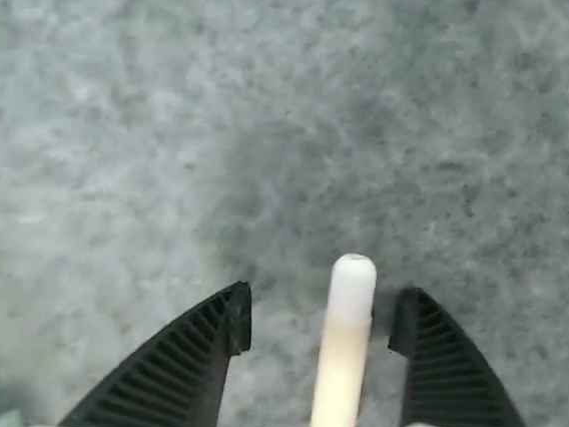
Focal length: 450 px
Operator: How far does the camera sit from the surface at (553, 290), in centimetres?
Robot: Around 11.8 centimetres
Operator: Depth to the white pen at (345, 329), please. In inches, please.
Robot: Around 4.7 inches
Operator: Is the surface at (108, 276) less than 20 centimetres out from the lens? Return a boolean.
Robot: True
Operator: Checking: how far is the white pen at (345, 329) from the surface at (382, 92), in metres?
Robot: Around 0.063 metres
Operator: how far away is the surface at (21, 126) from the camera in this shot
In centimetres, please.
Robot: Around 13.1 centimetres
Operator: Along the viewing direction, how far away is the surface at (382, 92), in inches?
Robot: Around 4.6 inches
